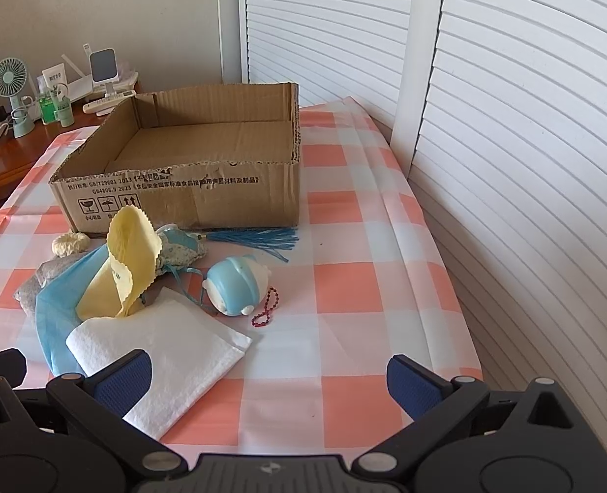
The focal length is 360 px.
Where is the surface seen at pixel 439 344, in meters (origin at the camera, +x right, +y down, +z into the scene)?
(0.112, 0.077, 0.276)

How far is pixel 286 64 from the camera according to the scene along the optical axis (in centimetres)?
82.1

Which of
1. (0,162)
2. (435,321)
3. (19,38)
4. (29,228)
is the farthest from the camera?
(19,38)

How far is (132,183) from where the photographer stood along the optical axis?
312mm

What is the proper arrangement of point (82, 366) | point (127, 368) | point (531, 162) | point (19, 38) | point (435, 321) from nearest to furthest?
point (127, 368)
point (82, 366)
point (435, 321)
point (531, 162)
point (19, 38)

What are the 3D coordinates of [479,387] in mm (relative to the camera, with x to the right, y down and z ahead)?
(46, 35, 81)

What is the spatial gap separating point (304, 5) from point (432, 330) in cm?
70.0

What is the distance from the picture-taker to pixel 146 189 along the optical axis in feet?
1.046

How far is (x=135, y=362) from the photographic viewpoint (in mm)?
108

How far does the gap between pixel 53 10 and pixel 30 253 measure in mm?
845

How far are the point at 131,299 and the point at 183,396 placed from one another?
0.087 meters

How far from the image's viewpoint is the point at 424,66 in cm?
41.0

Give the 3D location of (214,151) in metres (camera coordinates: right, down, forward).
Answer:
(-0.113, -0.124, 0.454)

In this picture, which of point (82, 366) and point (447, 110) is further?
point (447, 110)

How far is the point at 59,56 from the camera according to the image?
30.65 inches

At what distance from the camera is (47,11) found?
2.199 ft

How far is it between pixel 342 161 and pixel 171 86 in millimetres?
834

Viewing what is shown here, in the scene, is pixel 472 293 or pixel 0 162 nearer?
pixel 472 293

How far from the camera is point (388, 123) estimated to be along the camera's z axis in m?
0.578

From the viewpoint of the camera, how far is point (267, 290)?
11.39 inches

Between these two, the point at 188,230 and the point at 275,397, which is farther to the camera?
the point at 188,230

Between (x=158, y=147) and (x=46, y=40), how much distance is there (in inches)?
28.92

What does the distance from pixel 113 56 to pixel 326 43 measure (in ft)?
1.624
